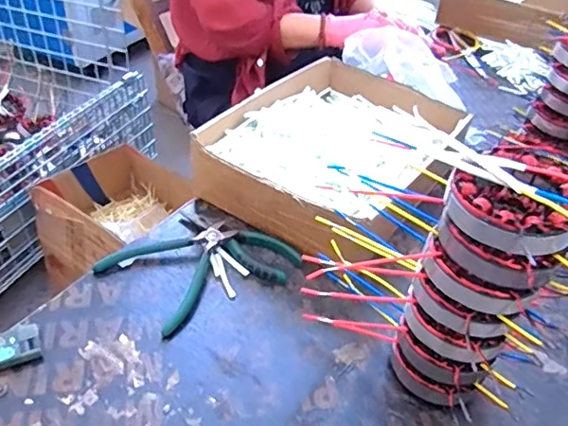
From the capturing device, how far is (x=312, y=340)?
0.52m

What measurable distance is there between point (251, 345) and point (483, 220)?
0.27 m

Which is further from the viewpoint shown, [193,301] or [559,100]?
[559,100]

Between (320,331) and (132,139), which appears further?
(132,139)

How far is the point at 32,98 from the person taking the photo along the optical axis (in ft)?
4.91

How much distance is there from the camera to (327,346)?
51.7 cm

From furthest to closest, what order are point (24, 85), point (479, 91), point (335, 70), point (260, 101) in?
point (24, 85) → point (479, 91) → point (335, 70) → point (260, 101)

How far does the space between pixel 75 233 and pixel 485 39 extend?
922 millimetres

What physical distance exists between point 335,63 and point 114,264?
1.480ft

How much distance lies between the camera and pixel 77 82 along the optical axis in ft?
4.80

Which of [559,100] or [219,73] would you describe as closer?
[559,100]

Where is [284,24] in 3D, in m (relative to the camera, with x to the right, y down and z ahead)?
(0.001, -0.323, 0.913)

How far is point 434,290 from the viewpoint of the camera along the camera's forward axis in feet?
1.36

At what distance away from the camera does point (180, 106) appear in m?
1.18

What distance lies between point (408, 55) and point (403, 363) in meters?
0.46

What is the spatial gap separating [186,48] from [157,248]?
2.072 ft

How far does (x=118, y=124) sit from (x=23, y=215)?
0.34 meters

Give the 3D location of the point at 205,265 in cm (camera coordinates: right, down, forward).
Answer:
(-8.5, 5.7, 57.8)

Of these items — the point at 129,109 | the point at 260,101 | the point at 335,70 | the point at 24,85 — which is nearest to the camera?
the point at 260,101

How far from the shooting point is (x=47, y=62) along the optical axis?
4.702 feet

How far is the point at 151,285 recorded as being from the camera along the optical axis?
1.835 ft

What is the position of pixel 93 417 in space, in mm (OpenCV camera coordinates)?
(-159, 170, 446)

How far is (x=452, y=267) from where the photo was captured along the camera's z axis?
1.272 ft
